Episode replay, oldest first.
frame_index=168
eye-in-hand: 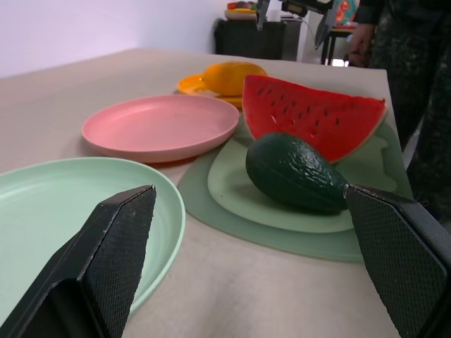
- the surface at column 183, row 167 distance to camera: 28.9 centimetres
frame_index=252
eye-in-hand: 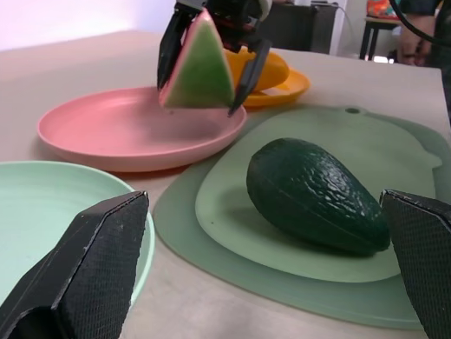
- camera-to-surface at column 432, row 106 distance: 45.4 centimetres
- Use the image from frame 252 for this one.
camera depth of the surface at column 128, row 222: 8.6 centimetres
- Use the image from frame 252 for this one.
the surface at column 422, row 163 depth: 29.9 centimetres
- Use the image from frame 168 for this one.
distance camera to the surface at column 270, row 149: 21.4 centimetres
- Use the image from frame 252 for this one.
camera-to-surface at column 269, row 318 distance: 16.5 centimetres
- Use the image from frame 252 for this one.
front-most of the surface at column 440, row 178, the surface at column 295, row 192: the surface at column 295, row 192
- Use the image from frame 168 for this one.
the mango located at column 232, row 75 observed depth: 45.9 centimetres
